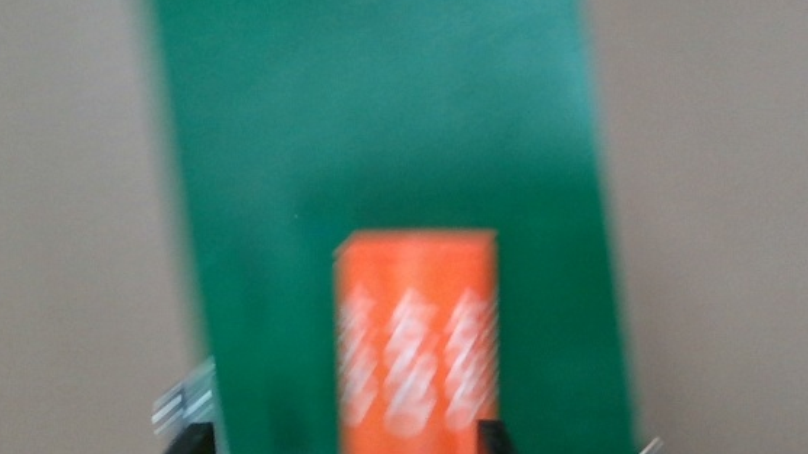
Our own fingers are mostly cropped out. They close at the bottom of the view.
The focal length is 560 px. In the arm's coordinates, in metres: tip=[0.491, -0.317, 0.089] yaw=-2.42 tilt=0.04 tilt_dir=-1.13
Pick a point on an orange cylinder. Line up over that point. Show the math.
Orange cylinder: at (415, 289)
Where the gripper would land: (348, 436)
Gap right in the image ≈ 0.020 m
Gap up in the image ≈ 0.045 m
Image right, in the arm's axes = (cos(yaw), sin(yaw)) = (cos(-2.42), sin(-2.42)) = (-0.751, -0.661)
Image up, in the arm's axes = (-sin(yaw), cos(yaw)) = (0.661, -0.751)
Move = gap right × image right + gap up × image up = 0.020 × (-0.751, -0.661) + 0.045 × (0.661, -0.751) = (0.015, -0.047) m
New position = tip + move = (0.491, -0.317) + (0.015, -0.047) = (0.506, -0.364) m
Distance to move = √(0.015² + (-0.047)²) = 0.049 m
Lined up before the move (within 0.02 m)? 0.049 ≥ 0.02, so no
